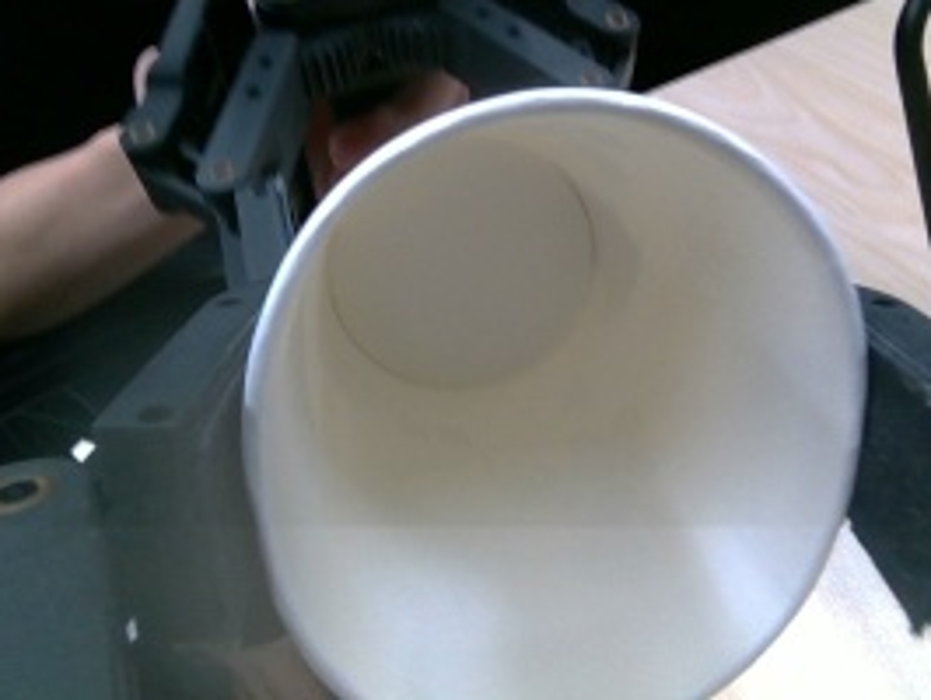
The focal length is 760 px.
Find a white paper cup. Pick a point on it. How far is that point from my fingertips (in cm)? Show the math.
Where the fingertips would meet: at (541, 323), depth ≈ 11.2 cm
White paper cup: at (558, 369), depth ≈ 14.1 cm
Forward = object depth - fingertip depth = 14.1 - 11.2 = 2.9 cm
Right of the fingertips ≈ 0.5 cm
Down from the fingertips ≈ 1.0 cm
Distance = √(forward² + right² + down²) = √(2.9² + 0.5² + 1.0²) = 3.1 cm
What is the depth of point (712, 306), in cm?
9.9
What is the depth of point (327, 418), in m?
0.101
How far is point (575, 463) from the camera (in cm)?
11.7
